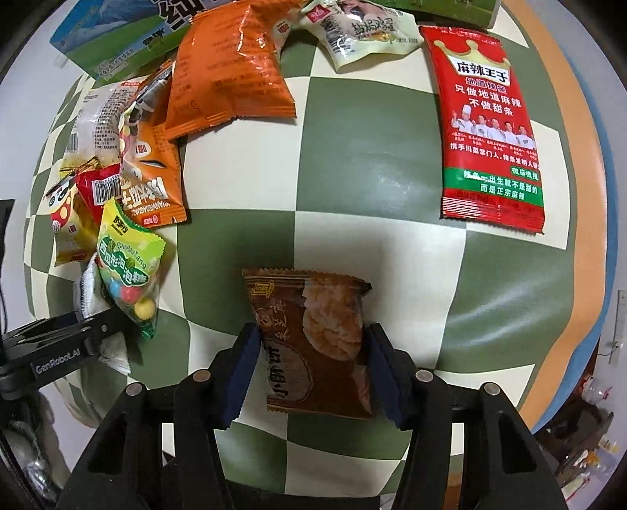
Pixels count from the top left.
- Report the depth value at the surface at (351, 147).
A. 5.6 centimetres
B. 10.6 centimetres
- B
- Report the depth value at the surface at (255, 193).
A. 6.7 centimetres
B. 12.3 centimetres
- B
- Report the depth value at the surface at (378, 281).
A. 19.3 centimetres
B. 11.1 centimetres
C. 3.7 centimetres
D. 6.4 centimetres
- B
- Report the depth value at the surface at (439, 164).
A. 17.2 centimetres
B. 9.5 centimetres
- B
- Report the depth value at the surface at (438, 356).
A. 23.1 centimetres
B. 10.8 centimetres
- B
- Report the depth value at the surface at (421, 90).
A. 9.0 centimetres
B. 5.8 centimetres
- A
